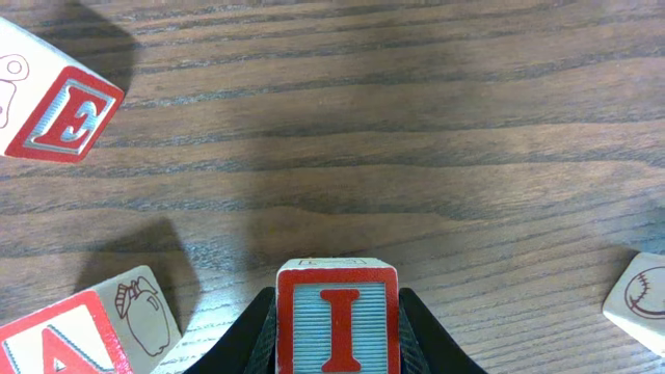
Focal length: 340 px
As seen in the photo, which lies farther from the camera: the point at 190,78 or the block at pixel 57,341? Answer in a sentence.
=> Out of the point at 190,78 and the block at pixel 57,341, the one further from the camera is the point at 190,78.
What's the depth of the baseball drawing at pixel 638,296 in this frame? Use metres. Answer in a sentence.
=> The baseball drawing at pixel 638,296 appears at a camera distance of 0.121 m.
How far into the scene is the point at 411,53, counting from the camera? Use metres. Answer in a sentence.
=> In this image, the depth of the point at 411,53 is roughly 0.124 m.
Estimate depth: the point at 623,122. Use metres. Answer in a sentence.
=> The camera sees the point at 623,122 at a depth of 0.131 m.
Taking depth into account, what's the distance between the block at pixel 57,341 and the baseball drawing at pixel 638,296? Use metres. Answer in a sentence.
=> Measured in 3D, the distance from the block at pixel 57,341 to the baseball drawing at pixel 638,296 is 0.184 m.
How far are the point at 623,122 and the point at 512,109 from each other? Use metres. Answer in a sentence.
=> The point at 623,122 and the point at 512,109 are 0.046 m apart.
